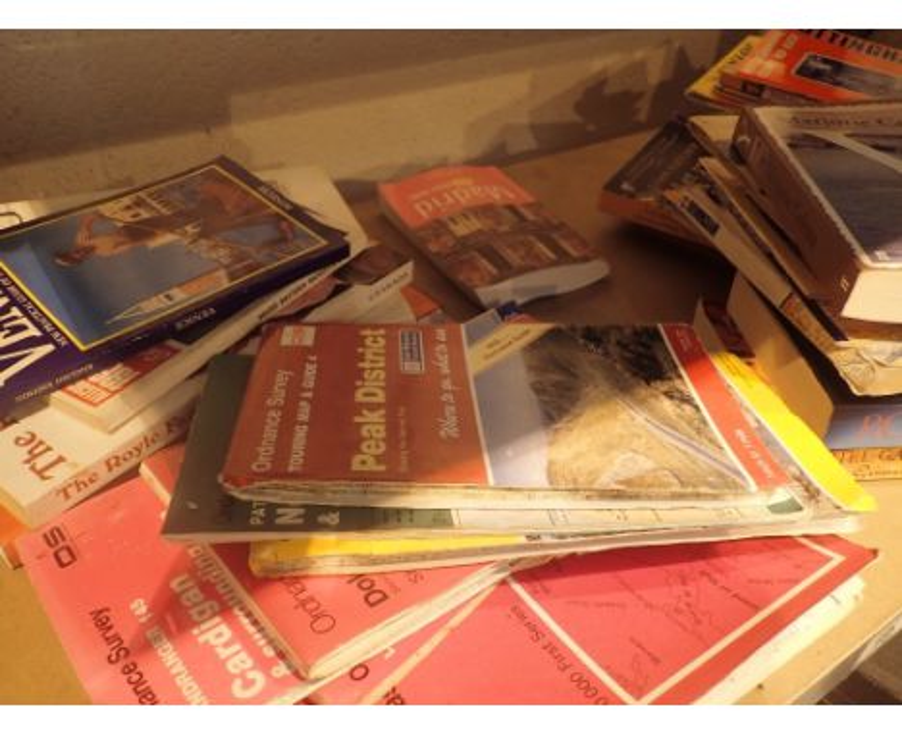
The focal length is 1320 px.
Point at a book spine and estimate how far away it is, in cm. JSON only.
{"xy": [798, 212], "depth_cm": 63.7}
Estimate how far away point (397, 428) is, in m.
0.58
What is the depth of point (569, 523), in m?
0.55
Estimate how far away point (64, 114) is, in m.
0.74
